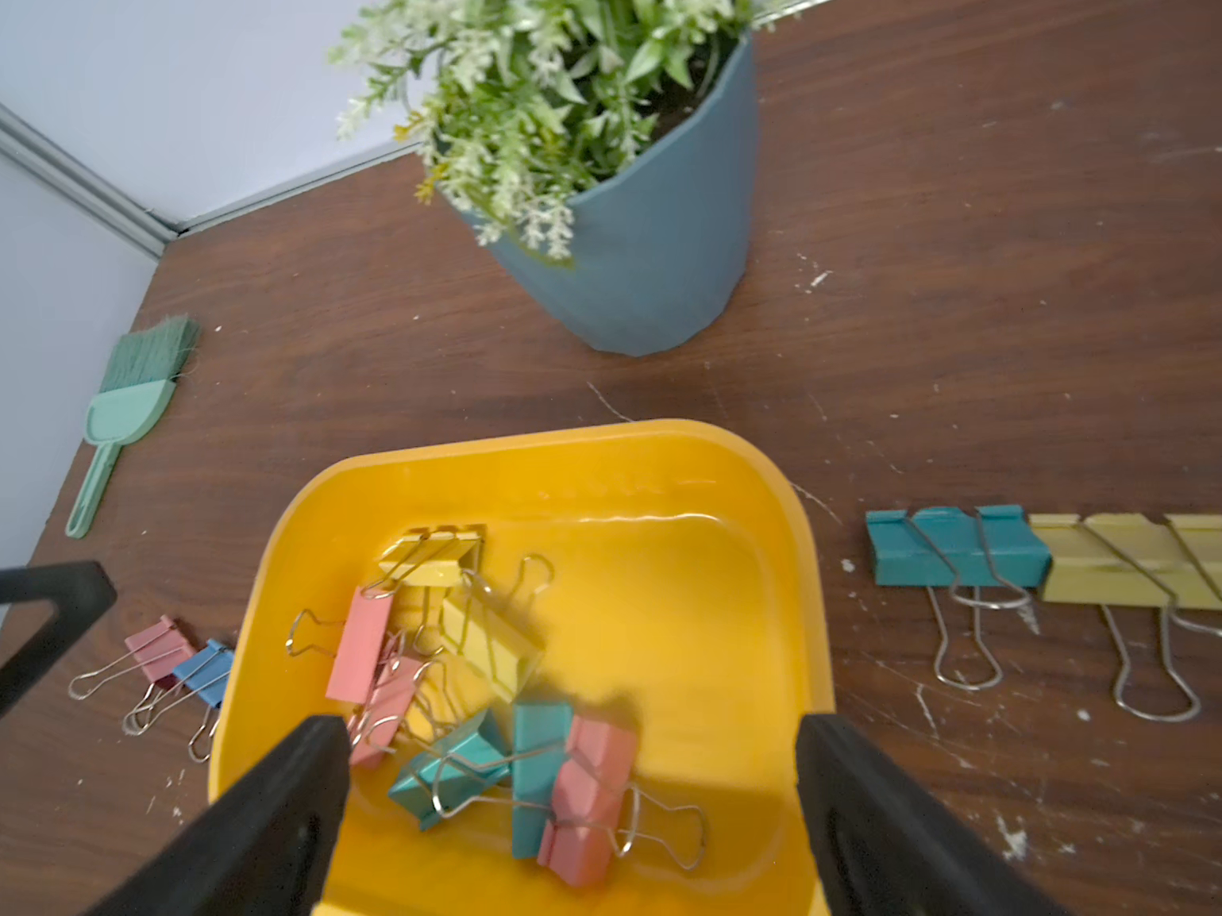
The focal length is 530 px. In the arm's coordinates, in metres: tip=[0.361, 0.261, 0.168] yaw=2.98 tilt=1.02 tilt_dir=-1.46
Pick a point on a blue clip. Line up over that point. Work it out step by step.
Blue clip: at (208, 668)
Where the gripper would land: (699, 755)
Error right in the image ≈ -0.288 m
Error up in the image ≈ 0.039 m
Image right, in the arm's axes = (cos(yaw), sin(yaw)) = (cos(2.98), sin(2.98)) = (-0.987, 0.161)
Image up, in the arm's axes = (-sin(yaw), cos(yaw)) = (-0.161, -0.987)
Move = error right · image right + error up · image up = -0.288 · (-0.987, 0.161) + 0.039 · (-0.161, -0.987) = (0.278, -0.085) m
Goal = tip + move = (0.361, 0.261) + (0.278, -0.085) = (0.639, 0.176) m
Length of the move = √(0.278² + (-0.085)²) = 0.291 m
Lined up before moving (within 0.02 m)? 0.291 ≥ 0.02, so no
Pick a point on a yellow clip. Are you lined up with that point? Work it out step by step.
Yellow clip: at (1157, 561)
Where the gripper would land: (699, 755)
Error right in the image ≈ 0.154 m
Error up in the image ≈ 0.052 m
Image right, in the arm's axes = (cos(yaw), sin(yaw)) = (cos(2.98), sin(2.98)) = (-0.987, 0.161)
Image up, in the arm's axes = (-sin(yaw), cos(yaw)) = (-0.161, -0.987)
Move = error right · image right + error up · image up = 0.154 · (-0.987, 0.161) + 0.052 · (-0.161, -0.987) = (-0.160, -0.027) m
Goal = tip + move = (0.361, 0.261) + (-0.160, -0.027) = (0.201, 0.234) m
Length of the move = √((-0.160)² + (-0.027)²) = 0.162 m
Lined up (within 0.02 m)? 0.162 ≥ 0.02, so no
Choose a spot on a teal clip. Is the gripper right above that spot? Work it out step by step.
Teal clip: at (958, 545)
Where the gripper would land: (699, 755)
Error right in the image ≈ 0.103 m
Error up in the image ≈ 0.064 m
Image right, in the arm's axes = (cos(yaw), sin(yaw)) = (cos(2.98), sin(2.98)) = (-0.987, 0.161)
Image up, in the arm's axes = (-sin(yaw), cos(yaw)) = (-0.161, -0.987)
Move = error right · image right + error up · image up = 0.103 · (-0.987, 0.161) + 0.064 · (-0.161, -0.987) = (-0.112, -0.047) m
Goal = tip + move = (0.361, 0.261) + (-0.112, -0.047) = (0.249, 0.214) m
Length of the move = √((-0.112)² + (-0.047)²) = 0.121 m
Lined up (within 0.02 m)? 0.121 ≥ 0.02, so no
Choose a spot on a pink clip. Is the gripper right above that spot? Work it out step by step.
Pink clip: at (158, 644)
Where the gripper would land: (699, 755)
Error right in the image ≈ -0.347 m
Error up in the image ≈ 0.056 m
Image right, in the arm's axes = (cos(yaw), sin(yaw)) = (cos(2.98), sin(2.98)) = (-0.987, 0.161)
Image up, in the arm's axes = (-sin(yaw), cos(yaw)) = (-0.161, -0.987)
Move = error right · image right + error up · image up = -0.347 · (-0.987, 0.161) + 0.056 · (-0.161, -0.987) = (0.333, -0.111) m
Goal = tip + move = (0.361, 0.261) + (0.333, -0.111) = (0.694, 0.150) m
Length of the move = √(0.333² + (-0.111)²) = 0.351 m
Lined up (within 0.02 m)? 0.351 ≥ 0.02, so no
